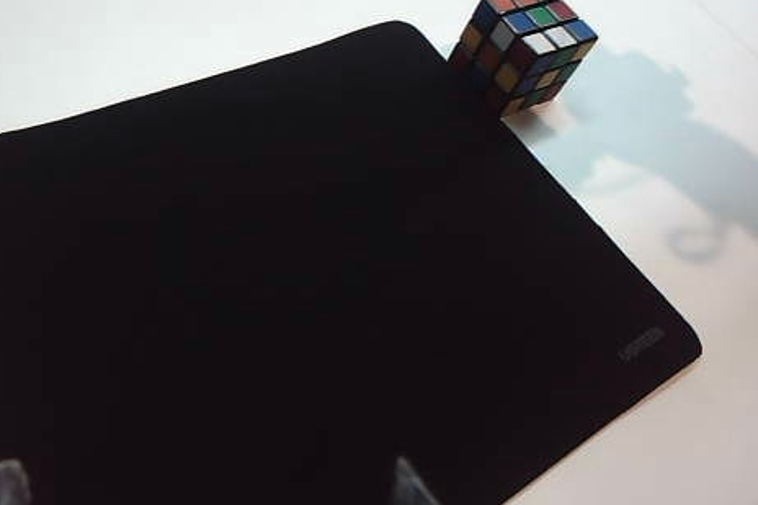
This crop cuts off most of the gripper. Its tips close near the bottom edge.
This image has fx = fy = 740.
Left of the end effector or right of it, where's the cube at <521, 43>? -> Compared with the jaws, the cube at <521, 43> is off to the right.
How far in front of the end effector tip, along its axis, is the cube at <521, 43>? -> Only counting the approach direction, the cube at <521, 43> is forward of the fingertip plane by 38.5 cm.
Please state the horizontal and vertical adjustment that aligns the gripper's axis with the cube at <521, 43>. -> The sideways and vertical offset from the gripper's axis to the cube at <521, 43> is 15.7 cm to the right and 6.0 cm down.
